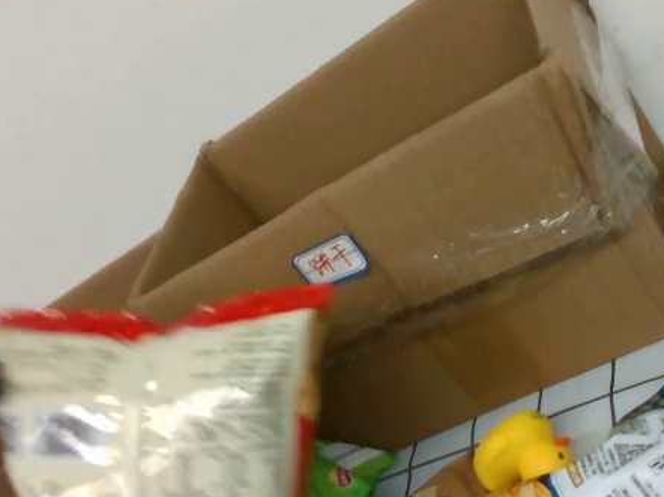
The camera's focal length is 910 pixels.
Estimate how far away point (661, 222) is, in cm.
49.1
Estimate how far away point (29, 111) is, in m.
0.649
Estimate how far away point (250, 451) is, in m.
0.392
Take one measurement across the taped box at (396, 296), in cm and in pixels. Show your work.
Actual size ≈ 24.3 cm
Edges: (291, 90), (460, 420)
Size in pixels = √((460 - 291)² + (420 - 90)²) = 371 px
